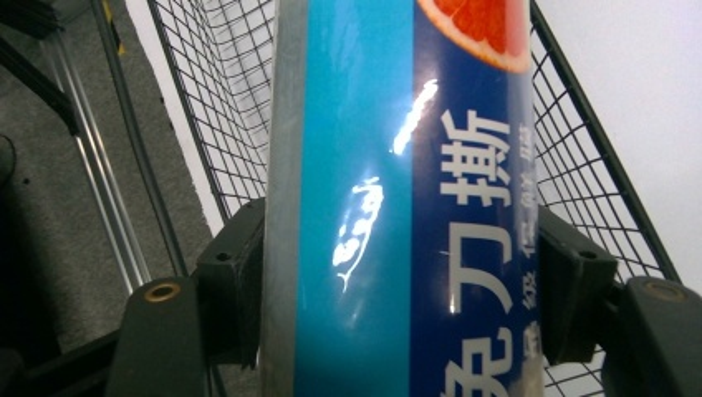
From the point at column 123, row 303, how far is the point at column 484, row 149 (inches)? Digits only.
50.2

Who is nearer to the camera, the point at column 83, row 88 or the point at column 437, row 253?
point at column 437, row 253

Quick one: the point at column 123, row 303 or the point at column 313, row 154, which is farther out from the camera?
point at column 123, row 303

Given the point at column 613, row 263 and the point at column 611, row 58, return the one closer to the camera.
point at column 613, row 263

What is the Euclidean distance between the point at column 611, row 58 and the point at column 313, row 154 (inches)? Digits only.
8.2

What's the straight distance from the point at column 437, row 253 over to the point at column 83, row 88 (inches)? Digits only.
56.6

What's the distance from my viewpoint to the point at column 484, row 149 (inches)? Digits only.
2.4

